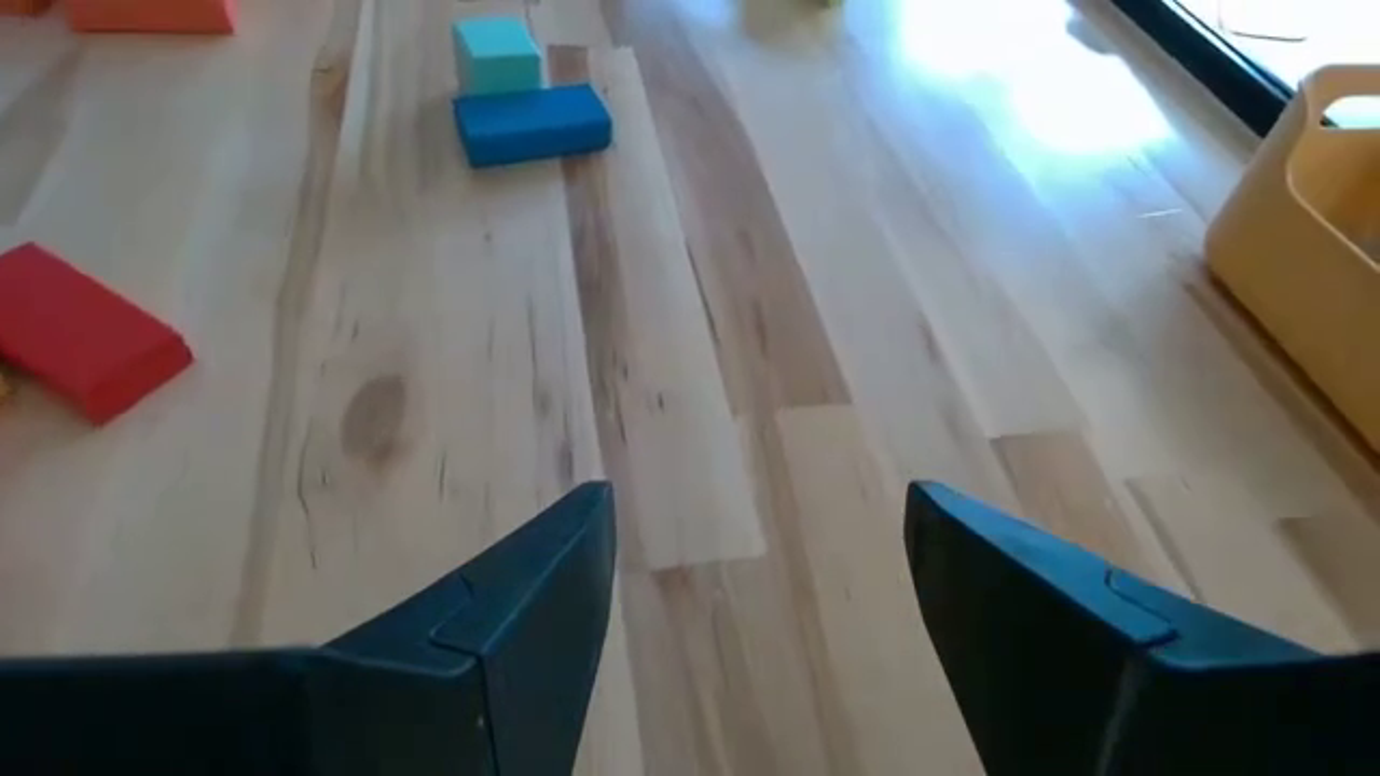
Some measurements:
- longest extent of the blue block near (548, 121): 6 cm
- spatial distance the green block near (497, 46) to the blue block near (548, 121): 4 cm
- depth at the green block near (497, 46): 29 cm
